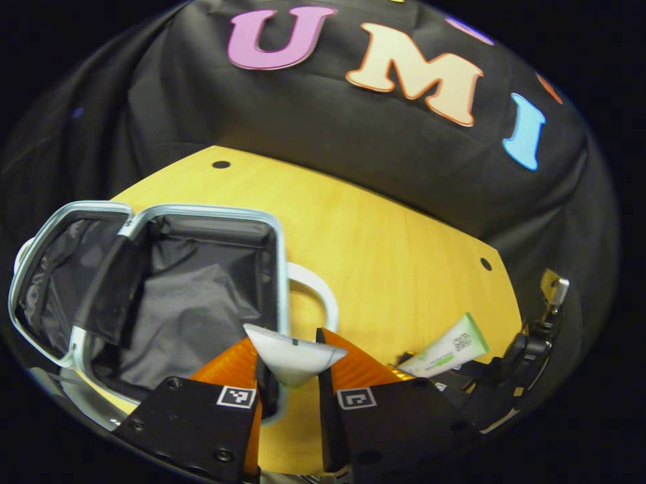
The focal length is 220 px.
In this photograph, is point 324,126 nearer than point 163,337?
No

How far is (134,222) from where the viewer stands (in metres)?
0.219

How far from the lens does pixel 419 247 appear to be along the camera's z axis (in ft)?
1.586

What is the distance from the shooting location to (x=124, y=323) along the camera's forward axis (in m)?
0.162

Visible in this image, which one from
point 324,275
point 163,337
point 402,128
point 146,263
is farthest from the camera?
point 402,128

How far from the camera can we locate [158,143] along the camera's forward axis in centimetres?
59.0

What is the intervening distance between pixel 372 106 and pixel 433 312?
53.6 centimetres

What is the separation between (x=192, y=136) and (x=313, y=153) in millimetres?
476

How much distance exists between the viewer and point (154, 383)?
136 mm

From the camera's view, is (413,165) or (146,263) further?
(413,165)

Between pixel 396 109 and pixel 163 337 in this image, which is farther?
pixel 396 109

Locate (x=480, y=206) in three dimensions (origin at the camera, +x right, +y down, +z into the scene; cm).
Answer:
(49.2, -12.4, 53.1)

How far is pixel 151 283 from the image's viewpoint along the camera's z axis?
0.223 metres

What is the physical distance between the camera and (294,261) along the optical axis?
35.6 centimetres

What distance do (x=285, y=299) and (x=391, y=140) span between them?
0.506 metres

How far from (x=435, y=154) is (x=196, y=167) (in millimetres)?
662

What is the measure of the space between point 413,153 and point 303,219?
0.355 m

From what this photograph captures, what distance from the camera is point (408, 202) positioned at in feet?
1.970

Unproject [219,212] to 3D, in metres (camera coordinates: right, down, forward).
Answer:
(-0.154, -0.051, 0.292)

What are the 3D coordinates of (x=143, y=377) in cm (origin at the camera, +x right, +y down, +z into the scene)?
(-20.4, 18.4, 13.5)

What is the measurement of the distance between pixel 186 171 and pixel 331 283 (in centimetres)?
51.1

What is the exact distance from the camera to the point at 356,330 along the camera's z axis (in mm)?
290

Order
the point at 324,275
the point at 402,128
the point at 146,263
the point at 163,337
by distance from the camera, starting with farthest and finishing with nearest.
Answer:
the point at 402,128 → the point at 324,275 → the point at 146,263 → the point at 163,337
